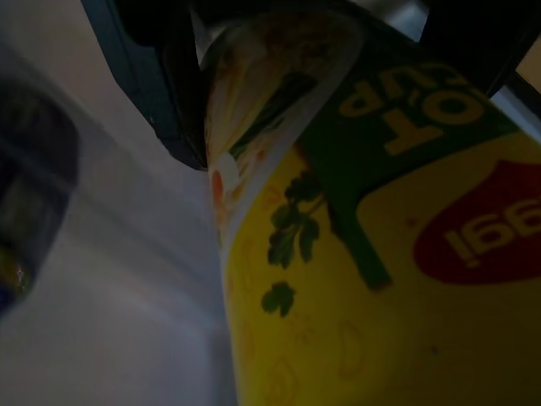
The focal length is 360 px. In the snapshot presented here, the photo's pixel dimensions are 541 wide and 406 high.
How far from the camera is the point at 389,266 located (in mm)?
55

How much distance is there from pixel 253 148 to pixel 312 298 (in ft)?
0.094

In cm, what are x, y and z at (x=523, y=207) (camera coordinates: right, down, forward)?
(3.6, 0.1, 5.1)

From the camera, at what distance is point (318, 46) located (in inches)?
2.69

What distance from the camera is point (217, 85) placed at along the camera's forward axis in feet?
0.257

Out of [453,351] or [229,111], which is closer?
[453,351]

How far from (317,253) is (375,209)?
0.041ft

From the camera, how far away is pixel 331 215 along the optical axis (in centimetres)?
6.2

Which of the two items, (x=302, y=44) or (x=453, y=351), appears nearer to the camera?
(x=453, y=351)

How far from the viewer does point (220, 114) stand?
2.94 inches

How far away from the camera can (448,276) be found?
2.01 inches

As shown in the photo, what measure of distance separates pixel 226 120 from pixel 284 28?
0.075 feet

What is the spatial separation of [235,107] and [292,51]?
0.051 ft

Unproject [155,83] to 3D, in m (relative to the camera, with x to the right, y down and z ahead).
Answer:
(-0.021, -0.022, 0.065)

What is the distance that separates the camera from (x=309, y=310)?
2.41 inches

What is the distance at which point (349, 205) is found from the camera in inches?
2.40
